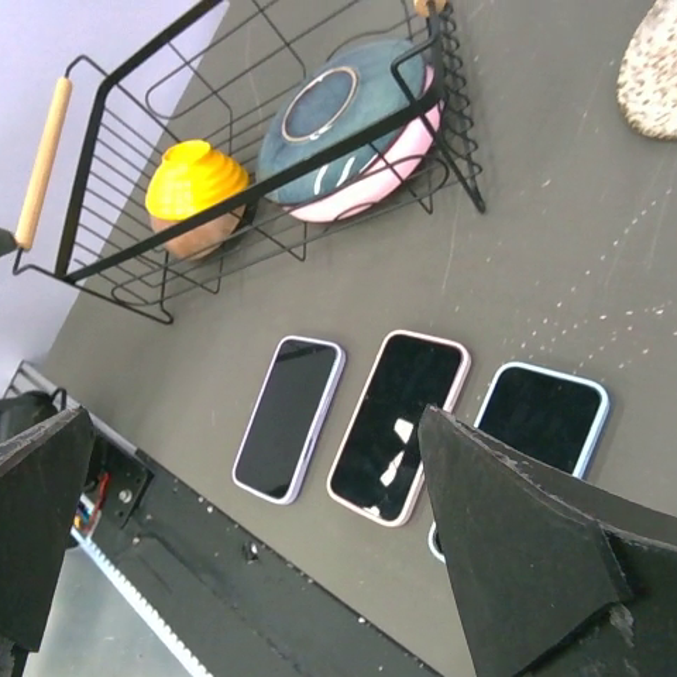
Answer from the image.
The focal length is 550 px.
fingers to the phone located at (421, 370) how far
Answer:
12.6 in away.
